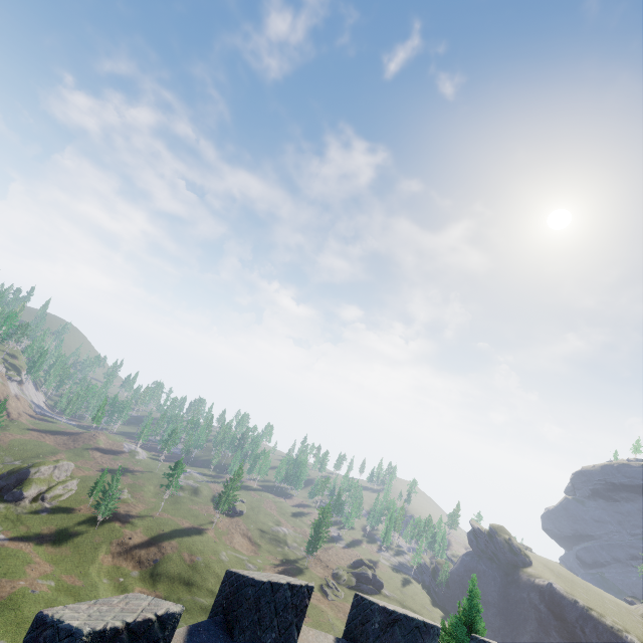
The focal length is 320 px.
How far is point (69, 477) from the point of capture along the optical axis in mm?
70125

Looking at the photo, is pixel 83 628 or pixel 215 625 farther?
pixel 215 625

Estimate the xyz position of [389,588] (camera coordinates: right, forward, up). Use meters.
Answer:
(16.40, 77.75, -64.51)

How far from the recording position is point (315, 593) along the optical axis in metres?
65.1

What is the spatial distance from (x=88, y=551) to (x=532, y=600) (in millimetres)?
92135

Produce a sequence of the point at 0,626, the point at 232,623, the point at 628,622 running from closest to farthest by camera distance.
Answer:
the point at 232,623 → the point at 0,626 → the point at 628,622

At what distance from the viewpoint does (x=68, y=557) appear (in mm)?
50875

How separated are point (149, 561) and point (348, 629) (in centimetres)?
6974

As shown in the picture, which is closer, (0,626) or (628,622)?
(0,626)

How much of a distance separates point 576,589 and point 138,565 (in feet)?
312

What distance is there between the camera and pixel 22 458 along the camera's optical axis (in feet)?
236

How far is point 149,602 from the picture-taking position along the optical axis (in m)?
4.70

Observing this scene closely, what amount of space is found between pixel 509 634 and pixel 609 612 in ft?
69.1

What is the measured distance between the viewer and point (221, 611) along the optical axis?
6176mm

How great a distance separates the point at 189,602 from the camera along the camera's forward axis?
2008 inches

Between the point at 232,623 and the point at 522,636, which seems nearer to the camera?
the point at 232,623

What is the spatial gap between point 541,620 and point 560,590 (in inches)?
298

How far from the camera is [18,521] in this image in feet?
172

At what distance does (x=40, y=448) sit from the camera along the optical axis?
7938 cm

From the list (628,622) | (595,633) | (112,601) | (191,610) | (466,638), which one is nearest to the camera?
(112,601)

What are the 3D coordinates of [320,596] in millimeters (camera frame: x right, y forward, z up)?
(-101, 64688, -55288)

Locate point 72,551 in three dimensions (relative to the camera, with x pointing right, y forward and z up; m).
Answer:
(-40.41, 52.25, -37.31)

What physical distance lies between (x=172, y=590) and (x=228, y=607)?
2590 inches
